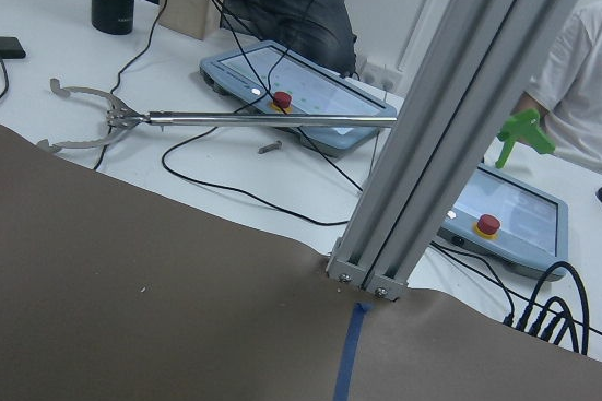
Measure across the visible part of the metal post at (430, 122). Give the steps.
Actual span ≈ 6.3 cm
Endpoints: (402, 107), (483, 152)
Apparent span = sqrt((483 - 402)^2 + (152 - 107)^2) = 93 px
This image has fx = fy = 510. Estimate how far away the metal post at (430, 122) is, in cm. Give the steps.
Depth = focal length * actual span / apparent span = 510 * 6.3 / 93 = 34.5 cm
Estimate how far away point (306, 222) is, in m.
0.66
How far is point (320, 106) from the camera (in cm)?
84.5
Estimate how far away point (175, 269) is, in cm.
39.8
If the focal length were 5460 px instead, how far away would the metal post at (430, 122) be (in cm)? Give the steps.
Depth = focal length * actual span / apparent span = 5460 * 6.3 / 93 = 369.9 cm
